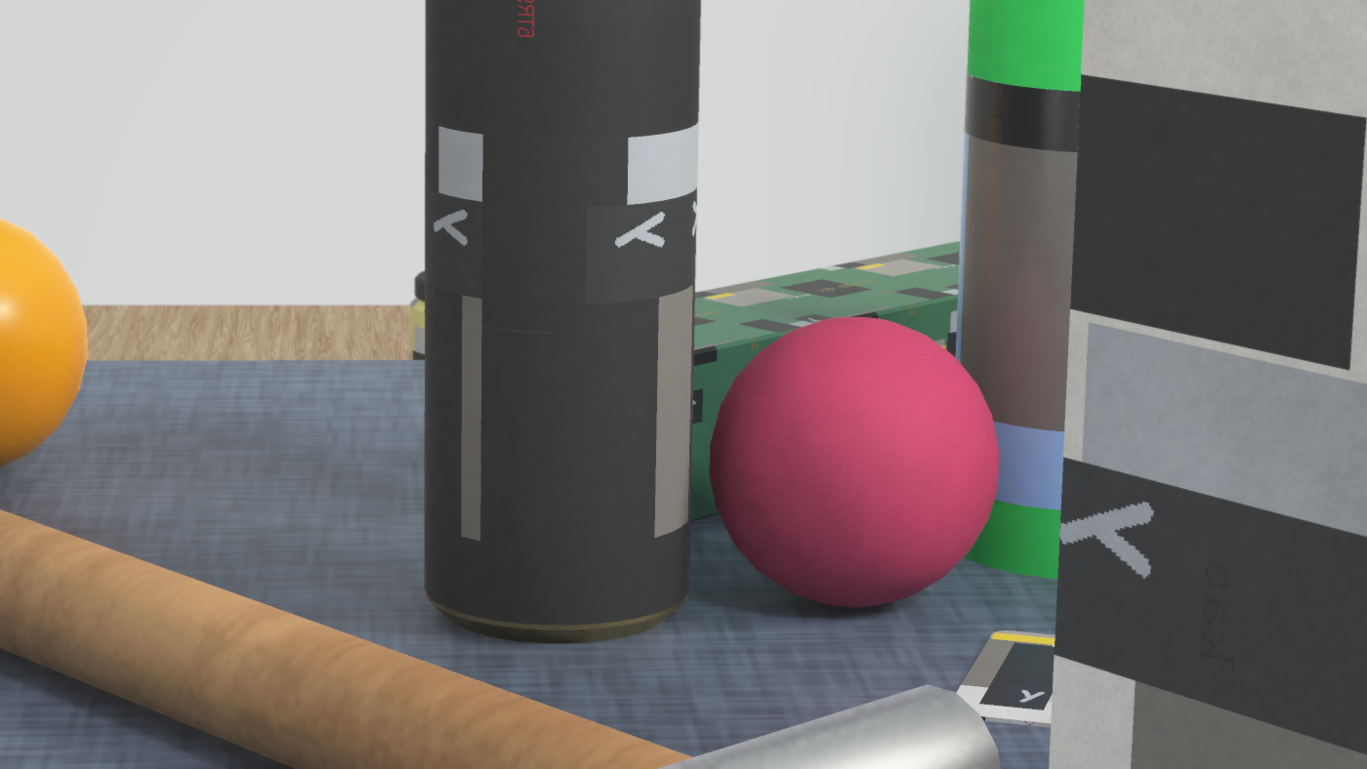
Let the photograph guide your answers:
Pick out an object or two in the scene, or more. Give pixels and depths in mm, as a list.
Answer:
- ball (853,462): 646 mm

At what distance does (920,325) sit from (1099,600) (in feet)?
1.204

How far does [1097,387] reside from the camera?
417 mm

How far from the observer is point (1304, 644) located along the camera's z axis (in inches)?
15.66

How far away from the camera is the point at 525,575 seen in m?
0.644

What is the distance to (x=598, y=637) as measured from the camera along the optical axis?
65.1cm

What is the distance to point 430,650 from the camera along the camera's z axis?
645 mm

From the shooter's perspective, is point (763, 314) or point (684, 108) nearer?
point (684, 108)

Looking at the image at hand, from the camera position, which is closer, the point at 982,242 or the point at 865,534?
the point at 865,534

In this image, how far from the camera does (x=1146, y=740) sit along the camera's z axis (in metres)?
0.419

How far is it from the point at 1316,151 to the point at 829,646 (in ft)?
0.921

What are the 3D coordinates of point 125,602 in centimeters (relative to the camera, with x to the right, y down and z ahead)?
(-10.0, 3.9, 59.6)

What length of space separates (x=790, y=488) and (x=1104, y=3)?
0.254 metres

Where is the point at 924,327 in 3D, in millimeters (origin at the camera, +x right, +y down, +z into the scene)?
(57, -13, 787)

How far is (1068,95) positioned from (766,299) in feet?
0.421

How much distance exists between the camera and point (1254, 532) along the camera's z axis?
40.1cm

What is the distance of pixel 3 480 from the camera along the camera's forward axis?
762mm

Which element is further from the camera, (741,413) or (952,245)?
(952,245)
